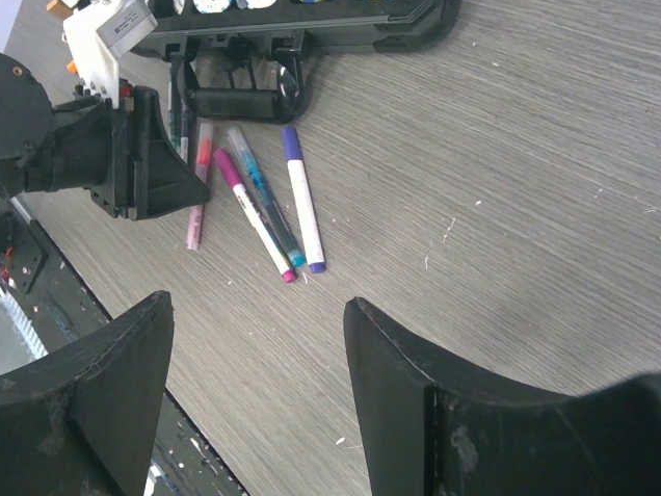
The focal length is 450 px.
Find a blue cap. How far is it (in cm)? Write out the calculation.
Location: (288, 132)
Endpoints: (287, 126), (295, 159)
Size in pixels = sqrt((295 - 287)^2 + (159 - 126)^2) = 34 px
True size ≈ 2.9 cm
Depth = focal length * true size / size in pixels = 450 * 2.9 / 34 = 38.4 cm
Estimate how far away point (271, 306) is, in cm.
37.4
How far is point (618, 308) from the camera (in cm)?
24.4
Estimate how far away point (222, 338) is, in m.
0.401
